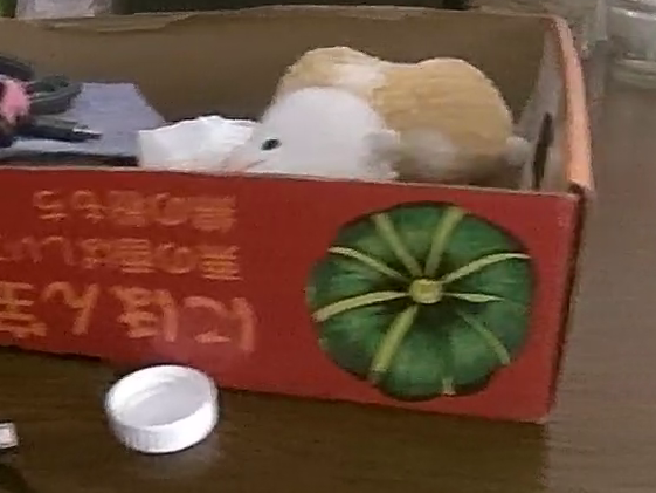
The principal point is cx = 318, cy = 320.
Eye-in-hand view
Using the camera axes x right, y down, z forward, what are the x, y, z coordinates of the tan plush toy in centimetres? 6.3, -9.6, 35.4
